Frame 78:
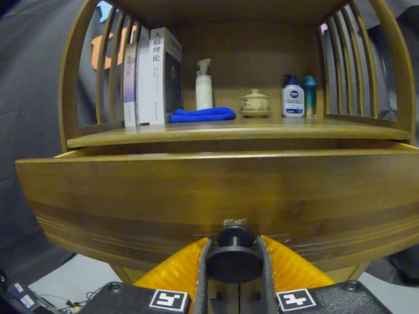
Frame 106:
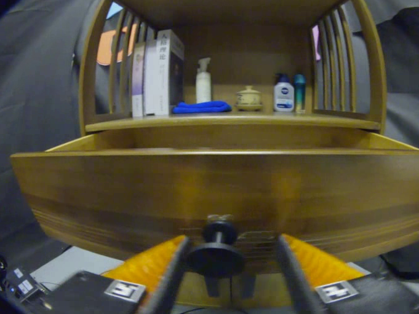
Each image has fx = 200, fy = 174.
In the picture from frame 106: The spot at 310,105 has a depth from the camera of 56.0 cm.
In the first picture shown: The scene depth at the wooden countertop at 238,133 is 21.4 cm.
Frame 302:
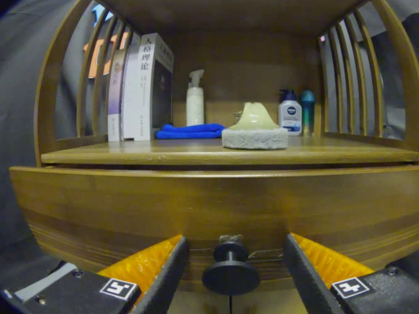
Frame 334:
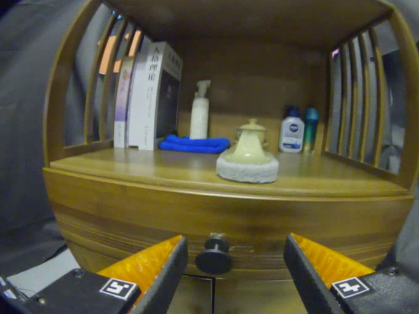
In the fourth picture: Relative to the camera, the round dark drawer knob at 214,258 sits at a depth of 16.0 cm.
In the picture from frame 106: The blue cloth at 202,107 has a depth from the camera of 47.8 cm.
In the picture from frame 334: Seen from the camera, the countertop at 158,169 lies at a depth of 24.7 cm.
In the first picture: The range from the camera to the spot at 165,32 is 36.0 cm.
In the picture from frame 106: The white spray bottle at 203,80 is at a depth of 55.0 cm.
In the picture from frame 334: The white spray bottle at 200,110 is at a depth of 48.7 cm.
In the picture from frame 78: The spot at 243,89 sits 52.5 cm from the camera.
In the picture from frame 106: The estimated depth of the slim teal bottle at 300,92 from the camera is 54.0 cm.
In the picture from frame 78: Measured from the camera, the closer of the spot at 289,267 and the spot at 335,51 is the spot at 289,267.
